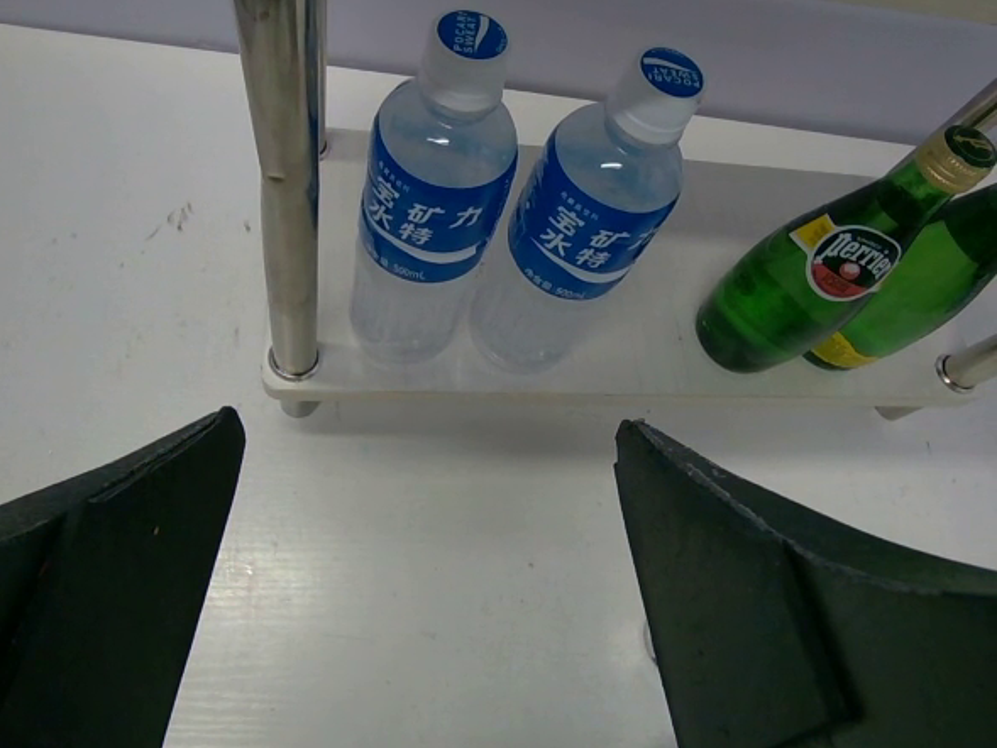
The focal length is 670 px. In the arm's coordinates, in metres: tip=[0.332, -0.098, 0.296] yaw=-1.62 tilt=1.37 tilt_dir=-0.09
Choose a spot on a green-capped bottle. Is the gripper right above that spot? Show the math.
Green-capped bottle: at (950, 263)
Spot straight below the gripper: (348, 599)
Offset right in the image ~ 0.296 m
Offset up in the image ~ 0.158 m
Image right, in the arm's axes = (cos(yaw), sin(yaw)) = (cos(-1.62), sin(-1.62)) = (-0.049, -0.999)
Image up, in the arm's axes = (-sin(yaw), cos(yaw)) = (0.999, -0.049)
Move = offset right * image right + offset up * image up = 0.296 * (-0.049, -0.999) + 0.158 * (0.999, -0.049) = (0.143, -0.303) m
Goal = tip + move = (0.332, -0.098) + (0.143, -0.303) = (0.475, -0.401) m
Length of the move = sqrt(0.143**2 + (-0.303)**2) = 0.335 m
Lined up (within 0.02 m)? 0.335 >= 0.02, so no
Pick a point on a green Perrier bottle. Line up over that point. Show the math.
Green Perrier bottle: at (803, 281)
Spot straight below the gripper: (348, 599)
Offset right in the image ~ 0.219 m
Offset up in the image ~ 0.148 m
Image right, in the arm's axes = (cos(yaw), sin(yaw)) = (cos(-1.62), sin(-1.62)) = (-0.049, -0.999)
Image up, in the arm's axes = (-sin(yaw), cos(yaw)) = (0.999, -0.049)
Move = offset right * image right + offset up * image up = 0.219 * (-0.049, -0.999) + 0.148 * (0.999, -0.049) = (0.137, -0.226) m
Goal = tip + move = (0.332, -0.098) + (0.137, -0.226) = (0.469, -0.324) m
Length of the move = sqrt(0.137**2 + (-0.226)**2) = 0.264 m
Lined up before moving (within 0.02 m)? 0.264 >= 0.02, so no
